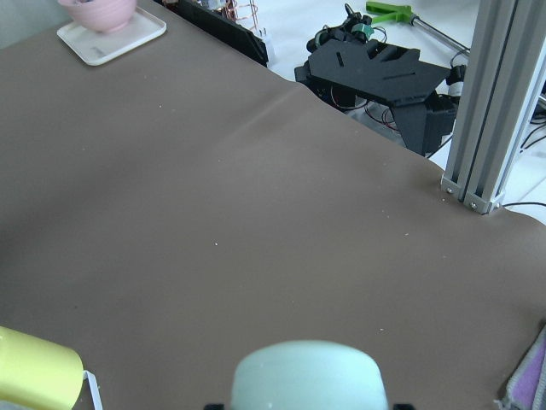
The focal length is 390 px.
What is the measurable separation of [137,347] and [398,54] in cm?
62.5

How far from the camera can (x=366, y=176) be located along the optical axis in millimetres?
550

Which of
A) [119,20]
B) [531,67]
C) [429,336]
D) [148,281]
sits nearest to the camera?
[531,67]

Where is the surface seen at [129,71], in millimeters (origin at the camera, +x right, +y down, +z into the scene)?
(-324, -296, 881)

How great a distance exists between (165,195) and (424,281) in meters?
0.38

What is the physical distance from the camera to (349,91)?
66.9 cm

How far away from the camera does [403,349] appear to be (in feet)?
1.29

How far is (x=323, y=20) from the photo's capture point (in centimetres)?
110.4

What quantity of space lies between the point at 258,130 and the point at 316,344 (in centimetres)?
54.1

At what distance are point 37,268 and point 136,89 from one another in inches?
17.03

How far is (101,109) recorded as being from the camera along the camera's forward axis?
2.608ft

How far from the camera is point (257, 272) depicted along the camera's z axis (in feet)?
1.58

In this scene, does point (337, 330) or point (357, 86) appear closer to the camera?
point (337, 330)

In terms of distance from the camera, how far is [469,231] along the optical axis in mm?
464

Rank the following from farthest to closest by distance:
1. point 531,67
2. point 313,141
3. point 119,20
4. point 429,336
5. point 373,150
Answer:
point 119,20 > point 313,141 > point 373,150 > point 429,336 > point 531,67

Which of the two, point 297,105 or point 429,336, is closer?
point 429,336

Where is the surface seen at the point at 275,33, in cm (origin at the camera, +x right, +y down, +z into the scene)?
(0.5, -47.5, 110.3)

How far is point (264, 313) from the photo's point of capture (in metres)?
0.44

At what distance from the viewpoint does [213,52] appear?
2.855 feet

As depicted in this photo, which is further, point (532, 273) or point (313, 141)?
point (313, 141)

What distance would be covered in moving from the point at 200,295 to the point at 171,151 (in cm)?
29.0

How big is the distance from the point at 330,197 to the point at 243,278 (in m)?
0.16

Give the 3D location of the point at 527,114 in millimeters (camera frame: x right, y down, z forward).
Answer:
(240, -84, 373)
